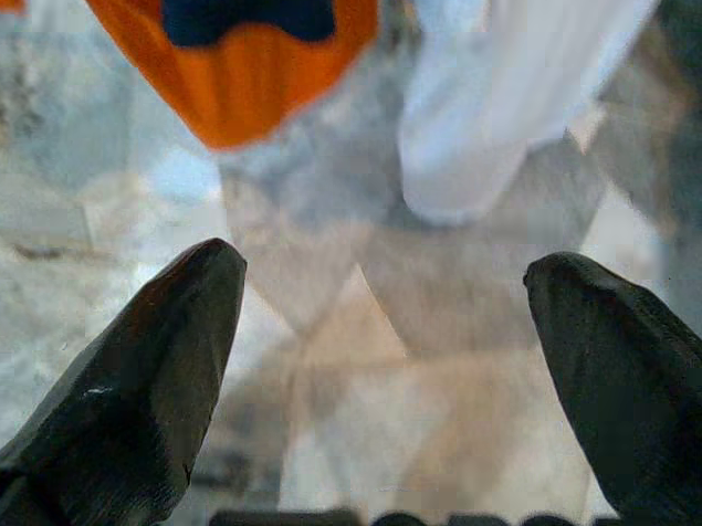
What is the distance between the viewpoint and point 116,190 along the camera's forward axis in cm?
78.2

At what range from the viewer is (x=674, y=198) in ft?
2.551

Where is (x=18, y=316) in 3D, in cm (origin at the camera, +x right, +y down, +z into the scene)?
(-53.0, 8.5, 71.0)

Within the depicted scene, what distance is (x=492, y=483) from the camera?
632 mm

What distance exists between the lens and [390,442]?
2.129 feet

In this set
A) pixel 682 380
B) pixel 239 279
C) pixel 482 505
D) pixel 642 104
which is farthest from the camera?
pixel 642 104

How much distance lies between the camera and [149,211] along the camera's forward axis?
76.4 centimetres

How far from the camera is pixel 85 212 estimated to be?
76.9 centimetres

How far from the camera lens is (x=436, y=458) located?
2.107 feet

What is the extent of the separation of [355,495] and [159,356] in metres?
0.648

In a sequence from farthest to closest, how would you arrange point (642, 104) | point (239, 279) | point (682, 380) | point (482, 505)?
1. point (642, 104)
2. point (482, 505)
3. point (239, 279)
4. point (682, 380)

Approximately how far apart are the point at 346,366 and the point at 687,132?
0.759 m

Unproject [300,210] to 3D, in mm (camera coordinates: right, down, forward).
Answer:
(-86, -89, 756)

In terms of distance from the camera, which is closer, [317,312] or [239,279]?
[239,279]

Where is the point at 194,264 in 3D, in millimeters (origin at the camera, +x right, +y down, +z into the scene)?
(-29, 0, 83)

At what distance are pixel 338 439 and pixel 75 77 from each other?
83.5cm

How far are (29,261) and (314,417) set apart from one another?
54.0 centimetres

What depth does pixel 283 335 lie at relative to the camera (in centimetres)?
69.6

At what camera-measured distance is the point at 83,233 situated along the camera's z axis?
75.6 centimetres

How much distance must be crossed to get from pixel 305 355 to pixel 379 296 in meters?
0.147

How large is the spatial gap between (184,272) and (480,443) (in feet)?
2.163

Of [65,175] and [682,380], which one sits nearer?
[682,380]
